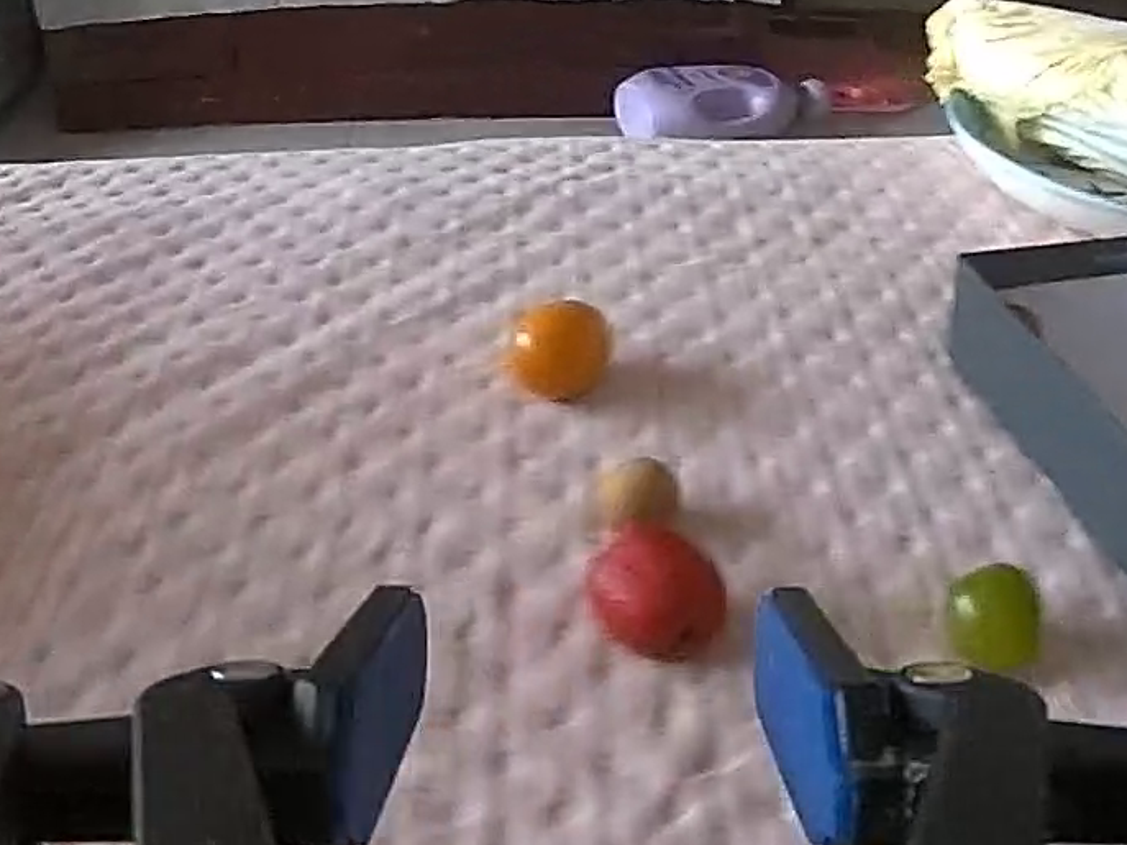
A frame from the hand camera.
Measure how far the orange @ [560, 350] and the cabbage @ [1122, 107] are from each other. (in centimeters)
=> 30.6 cm
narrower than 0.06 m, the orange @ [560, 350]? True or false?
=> true
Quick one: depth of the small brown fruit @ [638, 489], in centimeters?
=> 34.7 cm
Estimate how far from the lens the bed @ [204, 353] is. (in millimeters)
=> 434 mm
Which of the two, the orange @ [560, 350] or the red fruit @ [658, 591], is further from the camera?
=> the orange
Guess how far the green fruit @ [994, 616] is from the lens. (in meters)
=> 0.296 m
